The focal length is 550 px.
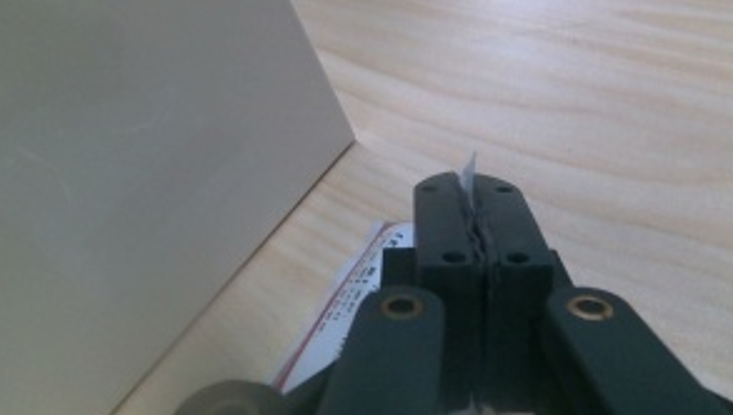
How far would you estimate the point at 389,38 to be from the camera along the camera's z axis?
0.210 m

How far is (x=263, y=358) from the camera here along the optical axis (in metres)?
0.148

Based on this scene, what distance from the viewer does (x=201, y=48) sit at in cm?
12.9

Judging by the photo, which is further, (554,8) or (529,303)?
(554,8)

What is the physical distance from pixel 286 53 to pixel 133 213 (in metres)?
0.056

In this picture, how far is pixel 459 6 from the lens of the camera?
8.21 inches

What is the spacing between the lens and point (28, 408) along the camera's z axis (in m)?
0.134

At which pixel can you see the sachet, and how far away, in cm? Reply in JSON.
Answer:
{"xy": [341, 303], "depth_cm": 14.6}

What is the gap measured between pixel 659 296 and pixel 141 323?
130 mm

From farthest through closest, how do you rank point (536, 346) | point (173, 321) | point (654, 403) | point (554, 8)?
1. point (554, 8)
2. point (173, 321)
3. point (536, 346)
4. point (654, 403)

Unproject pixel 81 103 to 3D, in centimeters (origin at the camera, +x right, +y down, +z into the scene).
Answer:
(-5.7, -2.1, 11.4)

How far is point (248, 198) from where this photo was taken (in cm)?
15.8

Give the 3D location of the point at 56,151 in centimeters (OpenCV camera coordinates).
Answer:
(-6.2, -1.2, 11.5)

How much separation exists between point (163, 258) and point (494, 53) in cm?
12.5

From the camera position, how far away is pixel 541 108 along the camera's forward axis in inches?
6.56

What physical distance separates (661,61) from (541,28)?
4.3 centimetres

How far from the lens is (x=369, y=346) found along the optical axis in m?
0.064

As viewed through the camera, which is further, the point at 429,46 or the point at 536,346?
the point at 429,46
